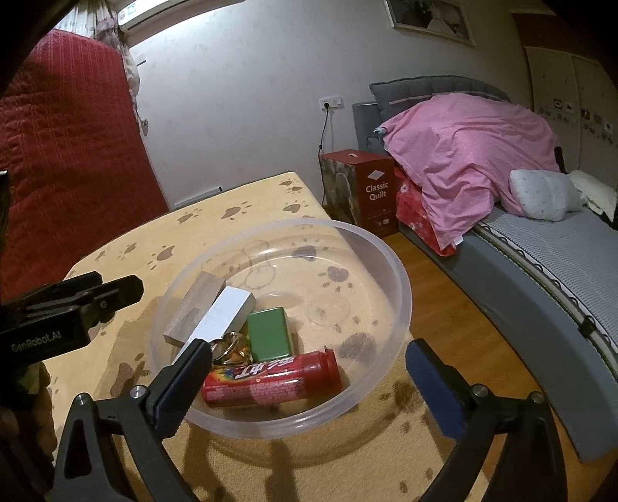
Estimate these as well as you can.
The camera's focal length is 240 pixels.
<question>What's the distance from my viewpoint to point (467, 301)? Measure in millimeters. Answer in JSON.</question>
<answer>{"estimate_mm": 964}</answer>
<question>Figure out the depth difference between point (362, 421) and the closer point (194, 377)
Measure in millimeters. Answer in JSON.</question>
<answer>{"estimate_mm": 44}</answer>
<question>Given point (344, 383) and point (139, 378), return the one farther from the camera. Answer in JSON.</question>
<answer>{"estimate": "point (139, 378)"}</answer>
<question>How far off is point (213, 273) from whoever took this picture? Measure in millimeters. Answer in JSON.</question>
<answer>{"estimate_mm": 267}</answer>
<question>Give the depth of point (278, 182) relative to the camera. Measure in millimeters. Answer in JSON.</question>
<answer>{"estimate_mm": 498}</answer>
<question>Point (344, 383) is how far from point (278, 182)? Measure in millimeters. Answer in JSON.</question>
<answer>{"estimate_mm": 452}</answer>
